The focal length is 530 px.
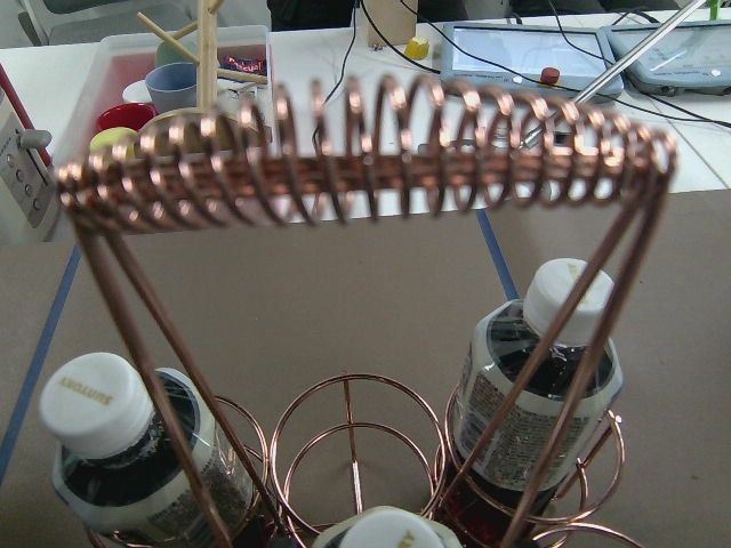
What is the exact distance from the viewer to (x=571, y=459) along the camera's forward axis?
23.4cm

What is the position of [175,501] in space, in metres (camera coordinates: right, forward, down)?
(-0.067, 0.188, 0.080)

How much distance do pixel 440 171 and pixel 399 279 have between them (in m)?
0.413

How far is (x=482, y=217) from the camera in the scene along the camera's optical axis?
54.1 cm

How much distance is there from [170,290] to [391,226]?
0.715 feet

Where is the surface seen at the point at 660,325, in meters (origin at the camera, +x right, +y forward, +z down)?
(0.249, 0.449, 0.041)

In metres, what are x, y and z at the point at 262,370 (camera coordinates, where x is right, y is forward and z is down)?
(-0.083, 0.423, 0.074)

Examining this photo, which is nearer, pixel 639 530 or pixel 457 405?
pixel 457 405

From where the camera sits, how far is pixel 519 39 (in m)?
0.973

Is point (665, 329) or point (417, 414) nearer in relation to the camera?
point (417, 414)

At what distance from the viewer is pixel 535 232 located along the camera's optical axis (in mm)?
527

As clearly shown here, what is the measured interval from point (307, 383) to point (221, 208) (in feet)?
1.152

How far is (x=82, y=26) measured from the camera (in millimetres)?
1878

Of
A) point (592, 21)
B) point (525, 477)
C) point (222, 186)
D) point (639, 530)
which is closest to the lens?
point (222, 186)

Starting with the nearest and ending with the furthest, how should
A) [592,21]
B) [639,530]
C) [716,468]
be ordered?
[639,530]
[716,468]
[592,21]

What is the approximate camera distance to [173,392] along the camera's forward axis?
20.6 centimetres

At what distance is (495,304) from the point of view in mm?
467

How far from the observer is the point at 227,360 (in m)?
0.430

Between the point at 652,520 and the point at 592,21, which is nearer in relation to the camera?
the point at 652,520

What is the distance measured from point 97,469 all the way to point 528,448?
166 millimetres

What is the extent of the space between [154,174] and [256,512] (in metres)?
0.228

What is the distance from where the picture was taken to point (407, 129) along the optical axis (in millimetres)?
75

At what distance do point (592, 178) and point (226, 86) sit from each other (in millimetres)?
712
